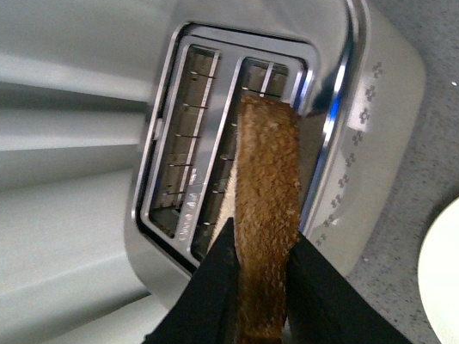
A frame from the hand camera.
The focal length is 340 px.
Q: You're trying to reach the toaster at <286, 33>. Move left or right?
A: right
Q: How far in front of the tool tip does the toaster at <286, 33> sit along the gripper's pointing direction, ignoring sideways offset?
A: approximately 12.1 cm
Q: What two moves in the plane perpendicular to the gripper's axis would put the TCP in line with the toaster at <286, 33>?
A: 2.8 cm right / 3.1 cm up
